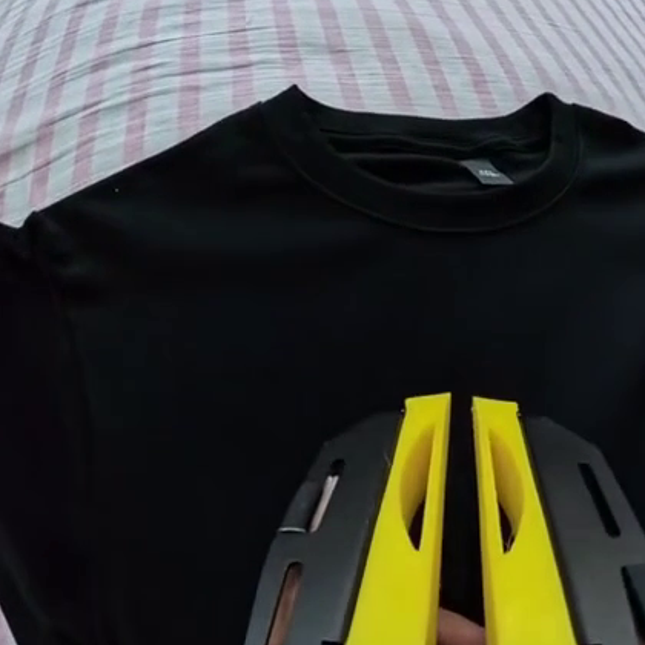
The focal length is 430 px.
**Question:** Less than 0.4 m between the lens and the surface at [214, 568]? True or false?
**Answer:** True

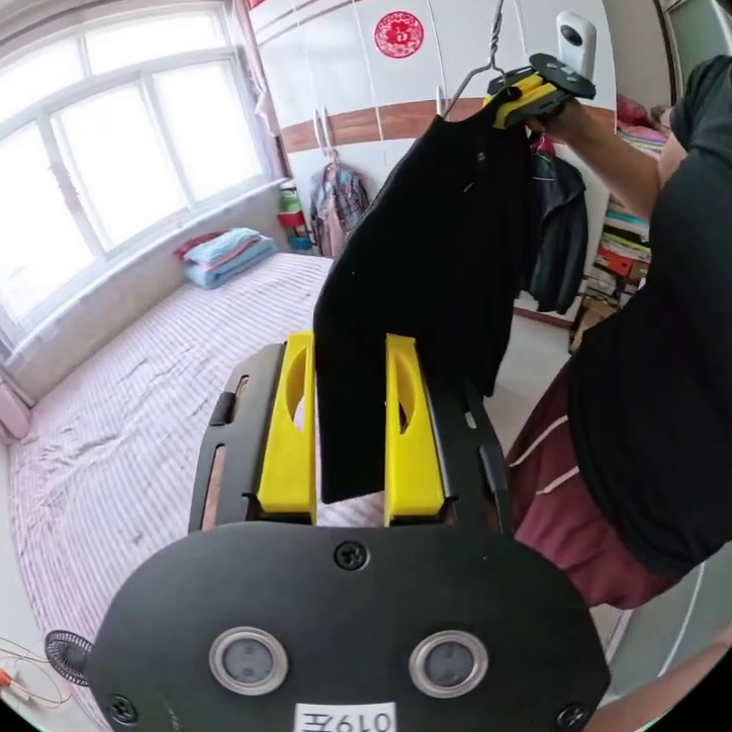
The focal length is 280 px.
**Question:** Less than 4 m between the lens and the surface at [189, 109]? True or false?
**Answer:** True

